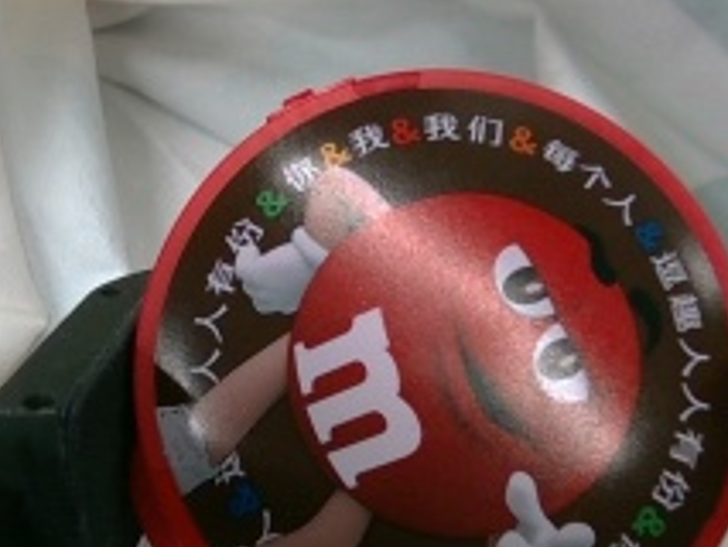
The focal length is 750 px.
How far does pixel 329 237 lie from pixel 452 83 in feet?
0.069

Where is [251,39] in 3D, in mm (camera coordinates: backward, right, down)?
(-186, -28, -59)

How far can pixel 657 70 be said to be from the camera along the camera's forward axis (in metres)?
0.152

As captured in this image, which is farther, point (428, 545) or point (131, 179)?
point (131, 179)

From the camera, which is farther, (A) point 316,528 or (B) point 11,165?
(B) point 11,165

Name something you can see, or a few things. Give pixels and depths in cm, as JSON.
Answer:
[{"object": "tin", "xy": [442, 370], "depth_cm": 7.9}]

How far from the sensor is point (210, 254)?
0.262 feet

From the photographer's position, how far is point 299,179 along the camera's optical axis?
0.080m

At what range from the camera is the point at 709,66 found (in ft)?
0.475

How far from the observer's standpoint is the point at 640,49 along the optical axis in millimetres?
150

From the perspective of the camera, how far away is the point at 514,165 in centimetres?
7.9

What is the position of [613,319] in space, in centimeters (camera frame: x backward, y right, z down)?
(-7.9, 2.7, 0.5)

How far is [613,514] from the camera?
0.077 metres

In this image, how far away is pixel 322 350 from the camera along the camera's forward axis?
0.260 feet

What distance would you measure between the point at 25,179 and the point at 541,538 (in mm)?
136

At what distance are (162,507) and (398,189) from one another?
4.1 centimetres

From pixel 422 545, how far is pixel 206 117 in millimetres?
147

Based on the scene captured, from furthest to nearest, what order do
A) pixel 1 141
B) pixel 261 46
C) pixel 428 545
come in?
pixel 261 46, pixel 1 141, pixel 428 545
